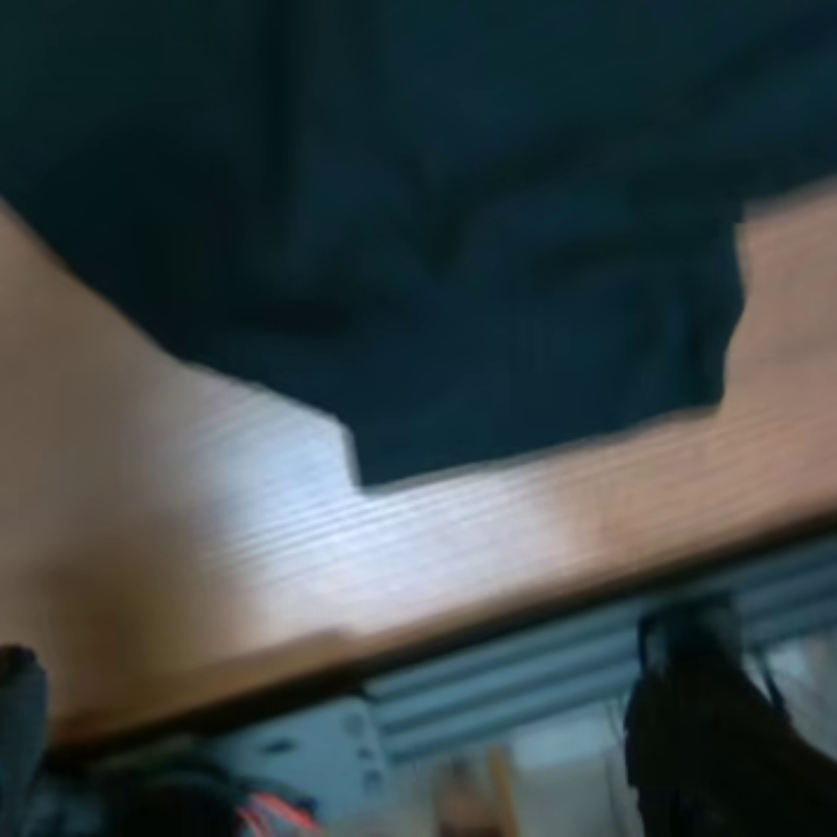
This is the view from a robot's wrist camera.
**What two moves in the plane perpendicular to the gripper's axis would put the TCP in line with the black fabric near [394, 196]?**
1.9 centimetres right; 2.5 centimetres up

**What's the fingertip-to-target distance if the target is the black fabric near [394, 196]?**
20.8 centimetres

